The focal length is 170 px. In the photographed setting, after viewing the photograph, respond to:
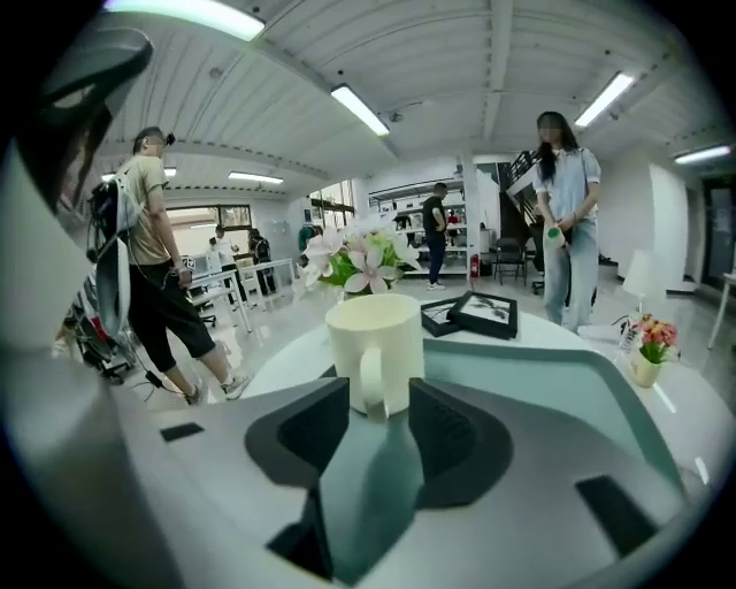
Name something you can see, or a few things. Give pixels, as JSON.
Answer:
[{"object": "handle", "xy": [370, 385]}]

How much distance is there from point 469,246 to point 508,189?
245.35 inches

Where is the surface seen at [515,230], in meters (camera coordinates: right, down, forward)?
(5.476, -2.372, 5.267)

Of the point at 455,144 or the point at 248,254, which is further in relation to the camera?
the point at 248,254

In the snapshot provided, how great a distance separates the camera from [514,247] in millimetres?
2699

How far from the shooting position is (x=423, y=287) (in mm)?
3057

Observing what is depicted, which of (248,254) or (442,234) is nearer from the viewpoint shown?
(442,234)

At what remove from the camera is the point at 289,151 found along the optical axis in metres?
2.637

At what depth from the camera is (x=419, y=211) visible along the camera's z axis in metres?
3.274

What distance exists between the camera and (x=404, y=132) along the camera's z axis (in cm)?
257.7

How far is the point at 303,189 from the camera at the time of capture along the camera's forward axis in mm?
4670

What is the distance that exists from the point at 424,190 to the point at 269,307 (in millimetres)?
3898

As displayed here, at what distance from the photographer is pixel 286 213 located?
513.3cm

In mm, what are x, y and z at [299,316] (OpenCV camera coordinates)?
(-1051, 350, 2404)

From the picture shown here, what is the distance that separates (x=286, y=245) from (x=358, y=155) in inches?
136.69

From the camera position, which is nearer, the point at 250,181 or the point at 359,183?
the point at 250,181

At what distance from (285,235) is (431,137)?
15.900 ft

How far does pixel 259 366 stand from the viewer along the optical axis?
54.70 inches
